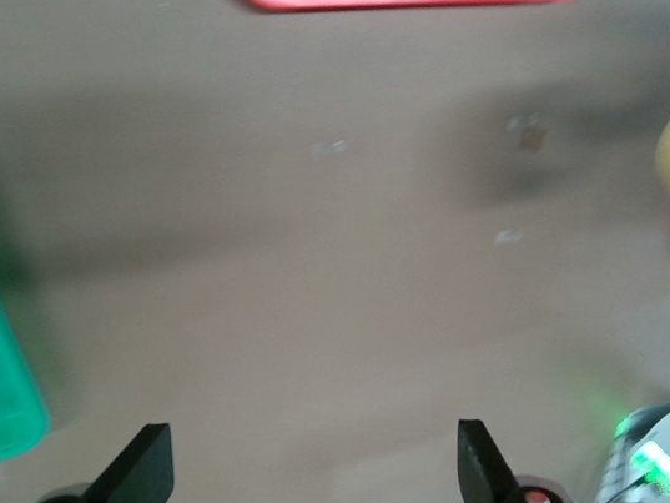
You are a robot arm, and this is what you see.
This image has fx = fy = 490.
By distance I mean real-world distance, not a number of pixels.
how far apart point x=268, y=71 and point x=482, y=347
Close to 42.6 centimetres.
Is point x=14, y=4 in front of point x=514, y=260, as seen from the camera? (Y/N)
Y
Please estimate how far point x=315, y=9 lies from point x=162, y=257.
25.6 centimetres
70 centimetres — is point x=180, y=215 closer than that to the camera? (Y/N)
Y
